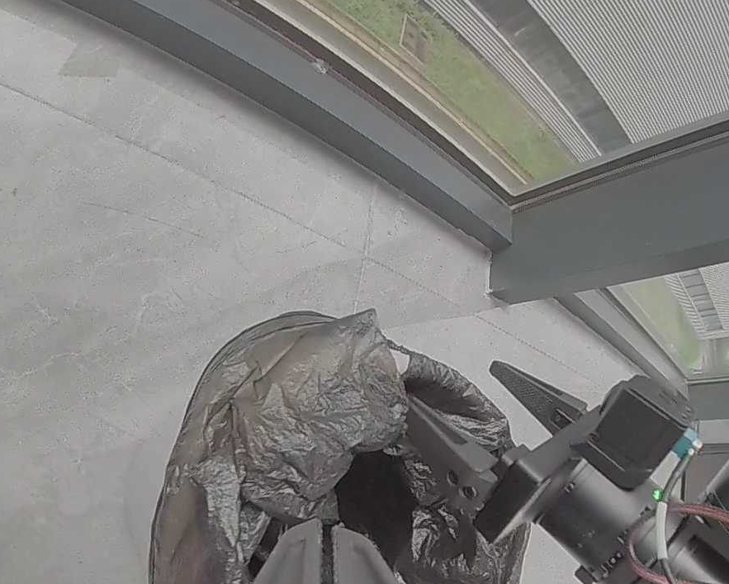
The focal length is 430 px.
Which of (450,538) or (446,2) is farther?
(446,2)

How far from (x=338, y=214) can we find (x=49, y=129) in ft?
1.04

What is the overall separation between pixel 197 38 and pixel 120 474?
41.8cm

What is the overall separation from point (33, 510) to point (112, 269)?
0.686ft

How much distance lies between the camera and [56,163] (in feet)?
1.00

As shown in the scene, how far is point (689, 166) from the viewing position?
48.0 cm

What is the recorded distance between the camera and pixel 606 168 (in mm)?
570

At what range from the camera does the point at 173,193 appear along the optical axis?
37.5 centimetres

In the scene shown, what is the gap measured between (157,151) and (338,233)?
0.717ft

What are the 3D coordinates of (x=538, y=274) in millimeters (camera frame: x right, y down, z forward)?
(255, -26, 608)

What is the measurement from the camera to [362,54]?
48.8 cm

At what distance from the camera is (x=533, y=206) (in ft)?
2.14

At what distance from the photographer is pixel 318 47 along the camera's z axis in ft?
1.53

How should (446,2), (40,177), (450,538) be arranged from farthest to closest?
(446,2) → (40,177) → (450,538)

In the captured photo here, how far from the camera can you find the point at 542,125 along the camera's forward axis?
55.8 centimetres

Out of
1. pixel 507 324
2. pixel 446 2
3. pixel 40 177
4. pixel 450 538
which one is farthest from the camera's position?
pixel 507 324

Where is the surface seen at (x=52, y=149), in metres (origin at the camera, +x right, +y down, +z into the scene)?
(-0.268, -0.127, 0.305)

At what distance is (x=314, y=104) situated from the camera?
1.491 ft

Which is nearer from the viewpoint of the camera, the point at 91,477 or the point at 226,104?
the point at 91,477

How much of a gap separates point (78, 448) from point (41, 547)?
0.290 ft

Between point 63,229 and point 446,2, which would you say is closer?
point 63,229

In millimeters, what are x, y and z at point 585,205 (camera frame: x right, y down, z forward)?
(321, -126, 583)

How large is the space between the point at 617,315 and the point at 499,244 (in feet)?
1.54
